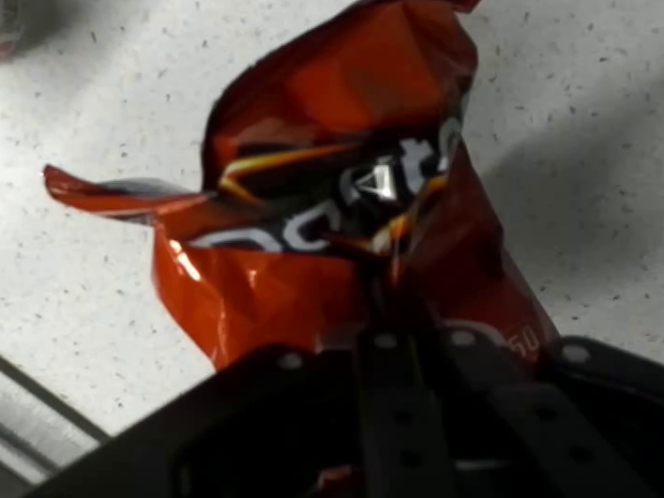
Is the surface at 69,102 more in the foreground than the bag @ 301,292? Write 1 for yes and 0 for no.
0
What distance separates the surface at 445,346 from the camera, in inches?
4.9 in
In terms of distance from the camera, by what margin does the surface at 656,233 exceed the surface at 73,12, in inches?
1.8 in
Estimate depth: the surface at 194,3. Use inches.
9.2 in
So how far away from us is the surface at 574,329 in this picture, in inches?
11.5 in
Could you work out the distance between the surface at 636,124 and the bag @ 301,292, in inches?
6.8 in
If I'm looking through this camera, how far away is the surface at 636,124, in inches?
10.2 in
